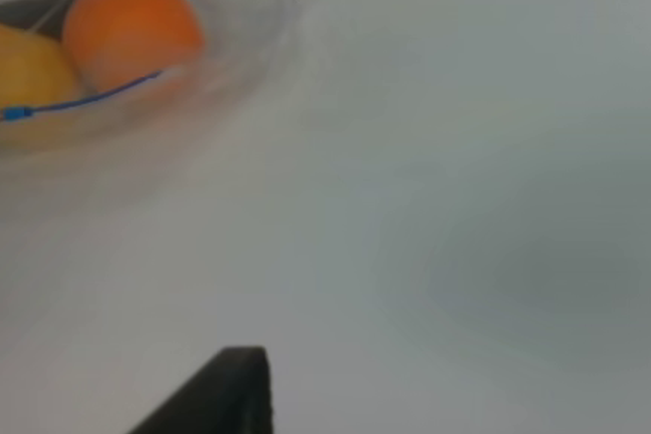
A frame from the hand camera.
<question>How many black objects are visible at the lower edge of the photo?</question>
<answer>One black object is visible at the lower edge.</answer>
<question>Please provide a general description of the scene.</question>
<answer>The photo shows a mostly empty, pale surface, slightly out of focus. In the upper left corner, an orange object and a yellow object appear with clear material and a thin blue strip in front of them. A dark, blurred shape enters from the bottom edge.</answer>
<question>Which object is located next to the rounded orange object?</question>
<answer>The yellow object.</answer>
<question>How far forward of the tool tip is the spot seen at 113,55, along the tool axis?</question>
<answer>378 mm from the fingertips.</answer>
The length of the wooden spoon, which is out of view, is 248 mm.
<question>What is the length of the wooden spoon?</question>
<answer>The length of the wooden spoon is 248 mm.</answer>
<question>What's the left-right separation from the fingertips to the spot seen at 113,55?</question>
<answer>For the spot seen at 113,55: 185 mm left.</answer>
